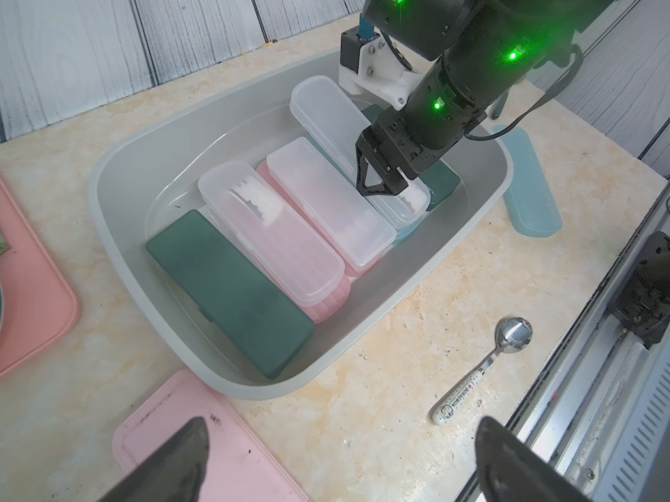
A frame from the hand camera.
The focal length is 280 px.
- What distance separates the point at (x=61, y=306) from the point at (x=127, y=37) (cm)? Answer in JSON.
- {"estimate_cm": 38.6}
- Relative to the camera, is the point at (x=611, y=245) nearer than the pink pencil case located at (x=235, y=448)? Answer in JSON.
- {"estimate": false}
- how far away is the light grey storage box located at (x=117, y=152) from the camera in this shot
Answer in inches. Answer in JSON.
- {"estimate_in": 11.9}
